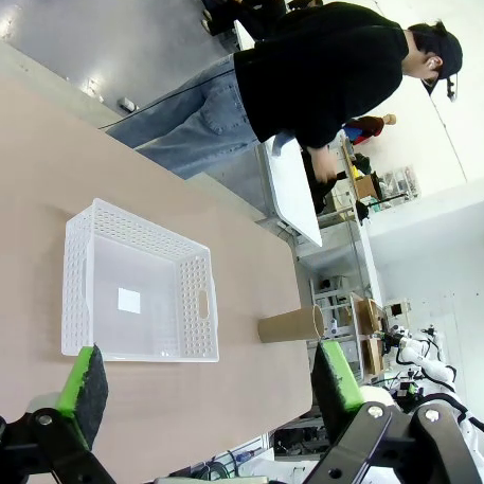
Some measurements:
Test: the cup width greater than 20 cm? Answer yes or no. No.
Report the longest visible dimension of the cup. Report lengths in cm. 17.1 cm end to end.
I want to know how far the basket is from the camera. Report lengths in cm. 63.0 cm, roughly.
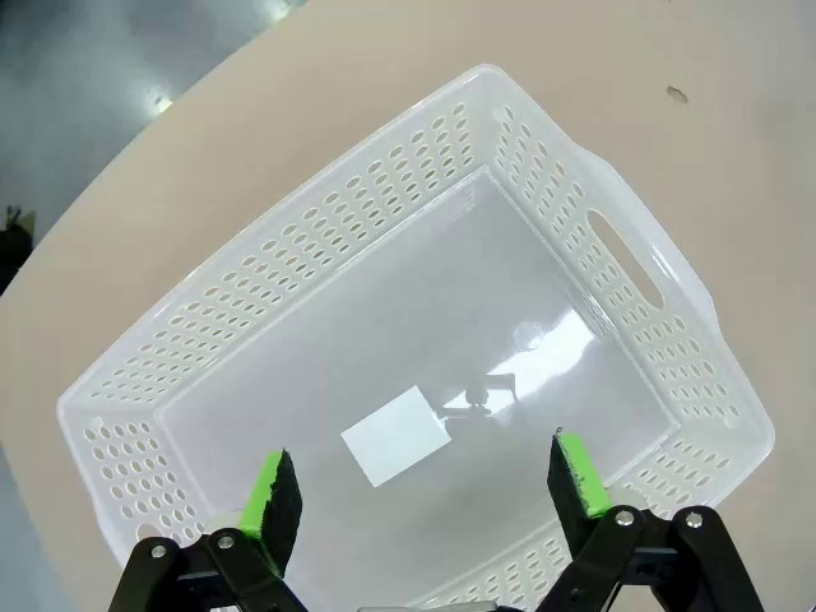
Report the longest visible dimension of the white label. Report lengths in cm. 5.1 cm end to end.
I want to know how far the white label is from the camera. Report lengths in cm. 24.3 cm, roughly.
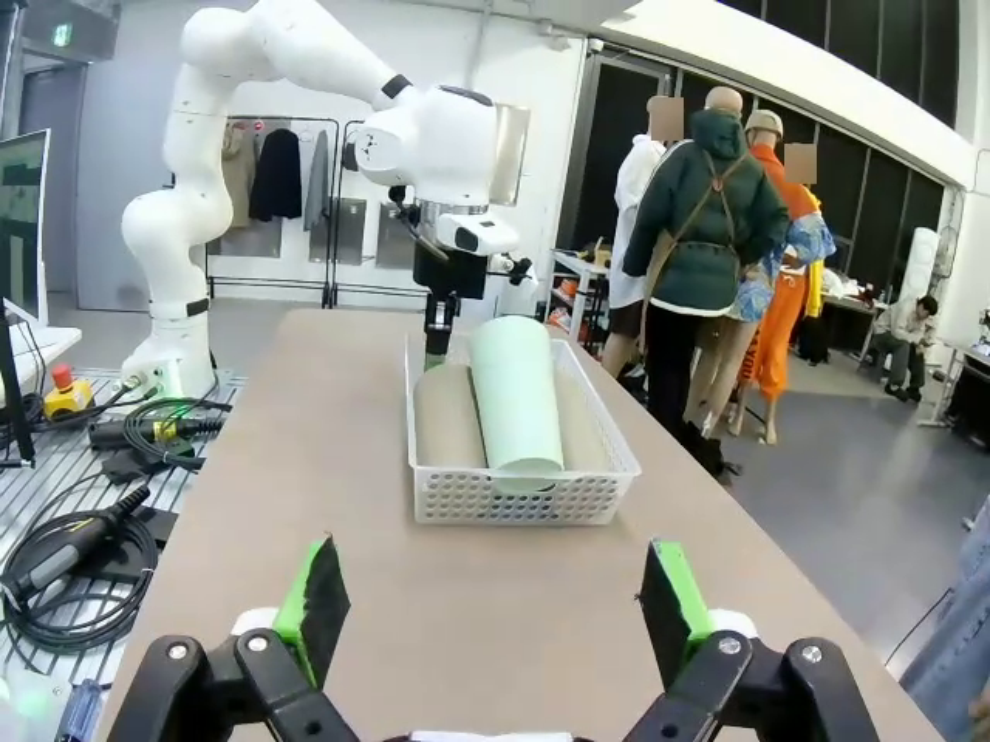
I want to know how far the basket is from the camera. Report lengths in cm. 49.3 cm, roughly.
